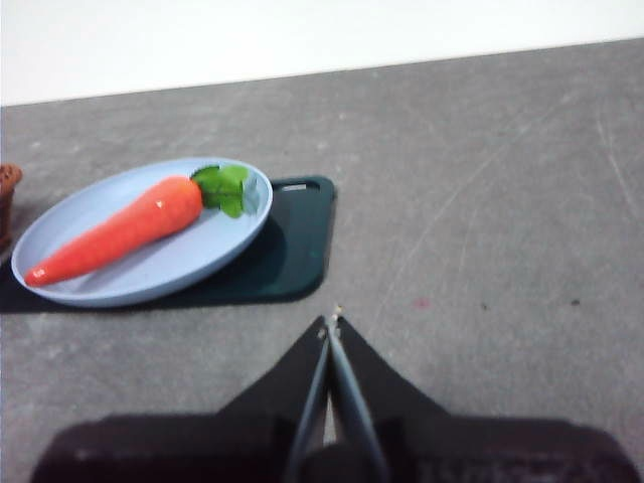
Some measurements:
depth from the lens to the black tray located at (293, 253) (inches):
13.5
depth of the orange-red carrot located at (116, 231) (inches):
12.9
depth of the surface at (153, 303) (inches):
12.8
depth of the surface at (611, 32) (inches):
26.2
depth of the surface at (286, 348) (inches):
10.9
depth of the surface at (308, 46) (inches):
27.7
